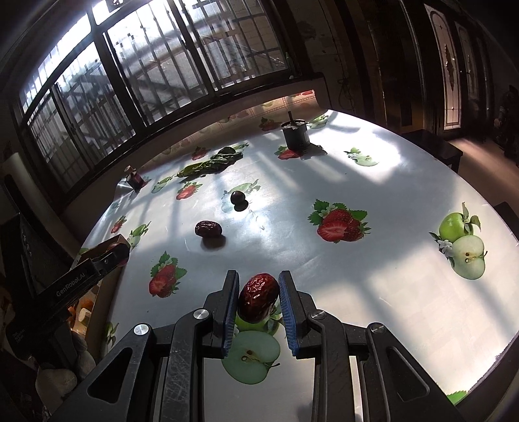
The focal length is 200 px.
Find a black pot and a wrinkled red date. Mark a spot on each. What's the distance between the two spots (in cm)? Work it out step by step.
Black pot: at (295, 135), depth ≈ 41.4 cm
Wrinkled red date: at (259, 299), depth ≈ 10.3 cm
Offset across the image ≈ 25.7 cm
Depth offset = 41.4 - 10.3 = 31.1 cm
Total distance = √(offset across the image² + depth offset²) = √(25.7² + 31.1²) = 40.3 cm
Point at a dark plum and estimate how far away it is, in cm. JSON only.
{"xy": [237, 197], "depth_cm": 34.0}
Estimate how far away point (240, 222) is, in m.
0.312
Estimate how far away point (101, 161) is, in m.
1.310
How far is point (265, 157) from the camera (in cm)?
46.1
